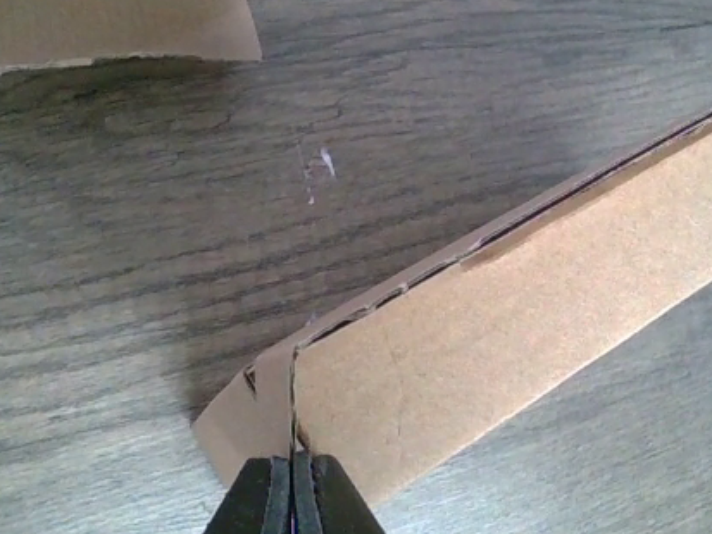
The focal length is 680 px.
Depth to pixel column 231, row 104, please. Its depth is about 25.5 centimeters.
Tell me the distance from the camera to pixel column 704, row 379. Depth: 31.9 centimeters.
Can you tell how far pixel column 212, row 507 is from the camera? It's 23.4 centimeters away.
